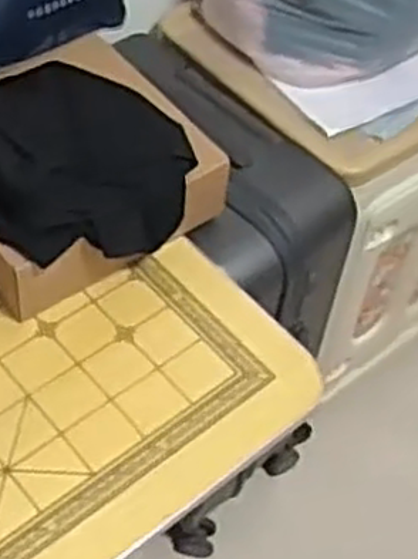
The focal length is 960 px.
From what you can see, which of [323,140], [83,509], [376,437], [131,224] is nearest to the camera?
[83,509]

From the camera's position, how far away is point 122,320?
95.1cm

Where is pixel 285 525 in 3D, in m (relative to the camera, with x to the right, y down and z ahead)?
(0.123, 0.396, 1.555)

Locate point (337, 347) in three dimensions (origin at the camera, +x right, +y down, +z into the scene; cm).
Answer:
(19.5, 10.3, 146.0)

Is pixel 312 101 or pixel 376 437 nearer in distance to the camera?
pixel 312 101

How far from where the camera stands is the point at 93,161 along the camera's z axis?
90.8 cm

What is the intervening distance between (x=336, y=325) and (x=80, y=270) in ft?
1.88

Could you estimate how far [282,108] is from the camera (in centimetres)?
119.6

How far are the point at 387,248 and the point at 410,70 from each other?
9.79 inches

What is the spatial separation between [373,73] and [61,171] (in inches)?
21.07

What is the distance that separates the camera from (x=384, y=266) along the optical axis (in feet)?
4.61

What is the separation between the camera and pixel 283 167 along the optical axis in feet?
3.68

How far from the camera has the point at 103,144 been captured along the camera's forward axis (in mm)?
923

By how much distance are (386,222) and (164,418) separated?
52.2 centimetres

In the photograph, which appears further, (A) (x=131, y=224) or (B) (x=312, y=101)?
(B) (x=312, y=101)

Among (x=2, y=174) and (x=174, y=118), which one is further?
(x=174, y=118)

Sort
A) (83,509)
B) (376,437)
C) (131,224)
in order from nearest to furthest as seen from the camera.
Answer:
1. (83,509)
2. (131,224)
3. (376,437)

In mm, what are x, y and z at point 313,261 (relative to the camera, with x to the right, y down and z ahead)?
(123, -22, 1132)

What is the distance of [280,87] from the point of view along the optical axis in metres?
1.26

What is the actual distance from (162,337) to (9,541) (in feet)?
0.81

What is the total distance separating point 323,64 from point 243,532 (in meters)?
0.74

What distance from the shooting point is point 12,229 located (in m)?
0.89

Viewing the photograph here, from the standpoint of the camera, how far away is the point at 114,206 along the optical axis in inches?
35.91
